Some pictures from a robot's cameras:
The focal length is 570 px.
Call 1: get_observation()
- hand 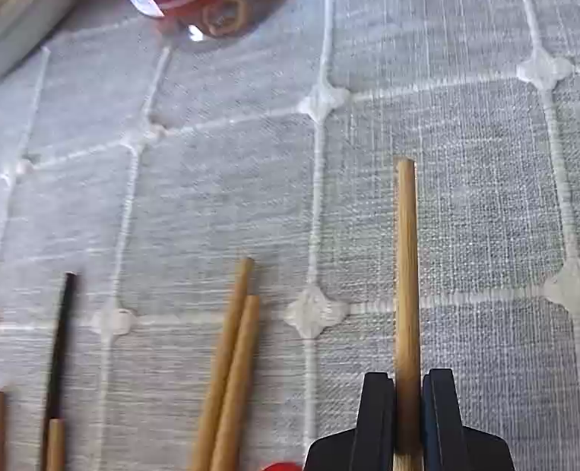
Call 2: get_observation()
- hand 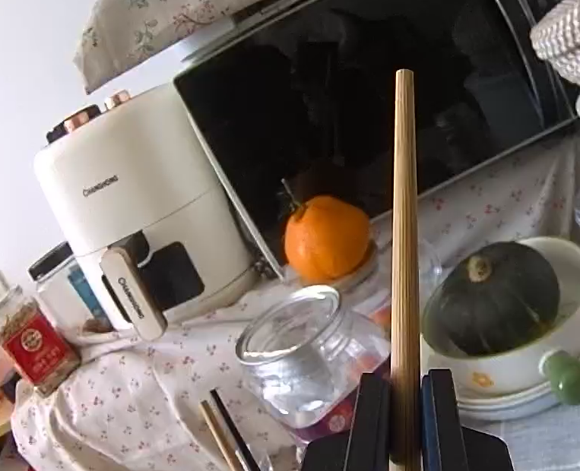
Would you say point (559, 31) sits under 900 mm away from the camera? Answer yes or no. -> yes
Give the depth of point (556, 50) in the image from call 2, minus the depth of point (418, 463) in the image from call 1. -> 307 mm
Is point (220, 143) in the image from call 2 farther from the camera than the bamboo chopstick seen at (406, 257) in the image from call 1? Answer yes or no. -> yes
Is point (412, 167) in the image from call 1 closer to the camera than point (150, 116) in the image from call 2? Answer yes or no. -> yes
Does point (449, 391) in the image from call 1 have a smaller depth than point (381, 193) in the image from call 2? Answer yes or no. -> yes
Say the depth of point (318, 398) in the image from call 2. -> about 374 mm
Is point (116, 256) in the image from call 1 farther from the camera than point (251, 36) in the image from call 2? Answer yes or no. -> no
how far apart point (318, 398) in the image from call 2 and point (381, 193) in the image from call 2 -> about 304 mm
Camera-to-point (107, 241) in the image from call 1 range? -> about 200 mm
